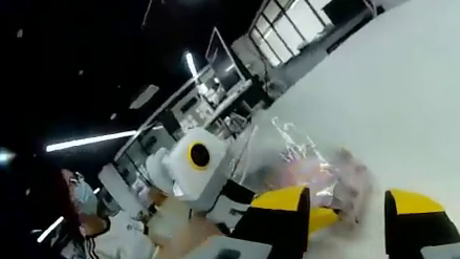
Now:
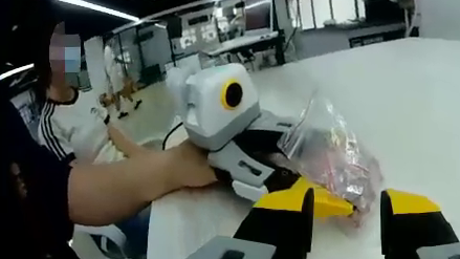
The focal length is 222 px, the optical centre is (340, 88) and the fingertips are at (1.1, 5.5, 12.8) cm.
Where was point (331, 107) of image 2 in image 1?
[289, 126]
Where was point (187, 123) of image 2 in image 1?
[176, 197]
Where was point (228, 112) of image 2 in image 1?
[203, 172]
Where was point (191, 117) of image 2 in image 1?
[177, 191]
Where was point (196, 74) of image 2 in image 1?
[168, 153]
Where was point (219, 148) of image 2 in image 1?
[212, 206]
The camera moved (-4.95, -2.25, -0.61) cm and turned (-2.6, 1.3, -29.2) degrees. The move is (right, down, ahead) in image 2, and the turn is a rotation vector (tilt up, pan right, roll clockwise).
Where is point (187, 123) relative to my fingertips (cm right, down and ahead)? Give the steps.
Match in image 1: (176, 197)
Lens distortion: too large to triangulate
Depth ≈ 16.1 cm
Right of the camera ≈ -13.7 cm
Down from the camera ≈ 3.1 cm
From the fingertips = (right, down, depth) - fingertips = (-13.7, 3.1, 16.1) - (1.1, 5.5, 12.8) = (-14.8, -2.4, 3.3) cm
Between the fingers? no
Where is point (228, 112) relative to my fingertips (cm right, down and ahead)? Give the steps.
Match in image 1: (203, 172)
Lens distortion: too large to triangulate
Depth ≈ 17.7 cm
Right of the camera ≈ -9.9 cm
Down from the camera ≈ 2.1 cm
From the fingertips = (right, down, depth) - fingertips = (-9.9, 2.1, 17.7) - (1.1, 5.5, 12.8) = (-11.0, -3.4, 4.9) cm
Between the fingers? no
